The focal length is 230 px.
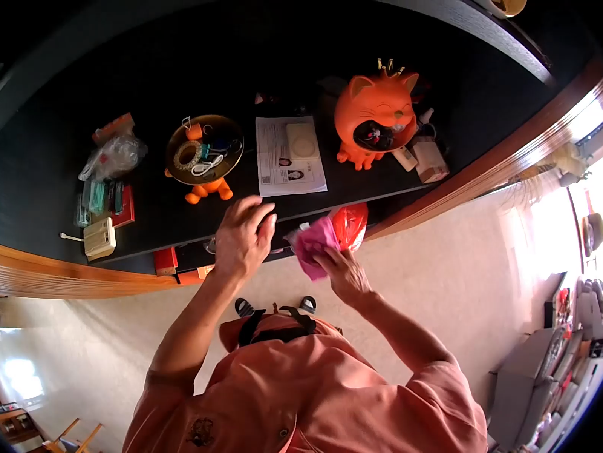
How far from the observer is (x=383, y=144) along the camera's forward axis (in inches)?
17.03

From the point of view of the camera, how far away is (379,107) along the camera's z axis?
13.50 inches

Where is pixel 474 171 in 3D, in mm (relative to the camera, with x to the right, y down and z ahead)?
(447, -136, 458)

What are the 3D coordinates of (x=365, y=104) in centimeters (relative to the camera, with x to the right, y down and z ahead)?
(11.2, -20.6, 34.5)

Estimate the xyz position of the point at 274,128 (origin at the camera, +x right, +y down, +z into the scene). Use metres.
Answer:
(-0.065, -0.241, 0.533)

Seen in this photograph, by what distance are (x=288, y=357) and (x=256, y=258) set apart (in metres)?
0.17

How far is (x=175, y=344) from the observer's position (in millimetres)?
298

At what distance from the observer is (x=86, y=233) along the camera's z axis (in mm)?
388

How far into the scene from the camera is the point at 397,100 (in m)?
0.34

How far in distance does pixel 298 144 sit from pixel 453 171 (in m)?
0.41

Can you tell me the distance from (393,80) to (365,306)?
44.1 cm

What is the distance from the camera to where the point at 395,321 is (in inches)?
16.21

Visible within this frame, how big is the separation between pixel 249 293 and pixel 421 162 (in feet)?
3.94

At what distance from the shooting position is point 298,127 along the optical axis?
0.51m

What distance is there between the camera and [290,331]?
41.0 cm

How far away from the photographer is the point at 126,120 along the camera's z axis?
1.375 ft

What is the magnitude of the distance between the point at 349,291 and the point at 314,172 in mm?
269
